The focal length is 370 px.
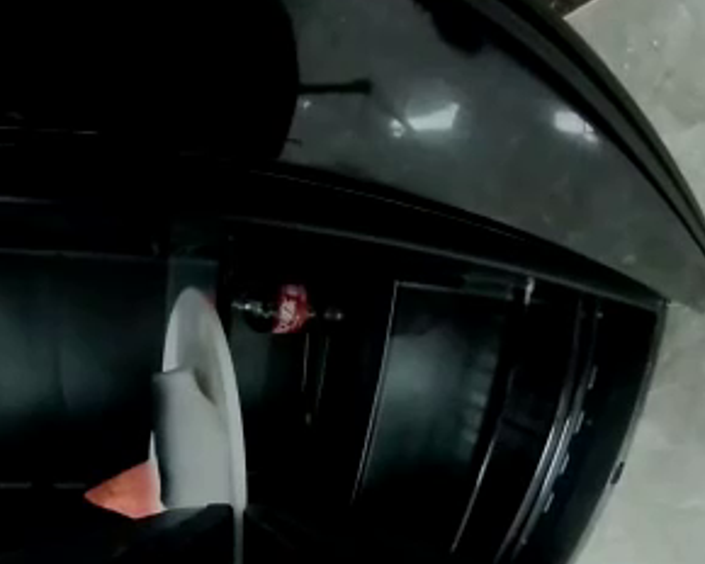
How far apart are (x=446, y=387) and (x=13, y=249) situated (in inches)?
17.94

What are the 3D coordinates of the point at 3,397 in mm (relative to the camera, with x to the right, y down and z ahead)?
(-325, 108, 236)

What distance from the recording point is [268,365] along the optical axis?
359mm

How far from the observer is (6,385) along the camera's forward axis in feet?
0.780

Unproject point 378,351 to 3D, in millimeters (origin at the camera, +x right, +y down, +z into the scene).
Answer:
(25, 64, 351)

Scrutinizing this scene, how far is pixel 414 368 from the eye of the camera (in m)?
0.370

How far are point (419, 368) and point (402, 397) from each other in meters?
0.033

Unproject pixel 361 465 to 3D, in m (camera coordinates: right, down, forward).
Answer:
(0.016, 0.181, 0.350)

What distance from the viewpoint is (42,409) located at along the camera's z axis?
10.21 inches

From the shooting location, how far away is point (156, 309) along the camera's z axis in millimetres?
323

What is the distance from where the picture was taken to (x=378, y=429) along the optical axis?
355mm

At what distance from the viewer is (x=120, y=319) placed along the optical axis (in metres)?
0.303

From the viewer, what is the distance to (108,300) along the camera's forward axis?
0.966 ft

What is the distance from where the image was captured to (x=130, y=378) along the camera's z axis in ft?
1.019
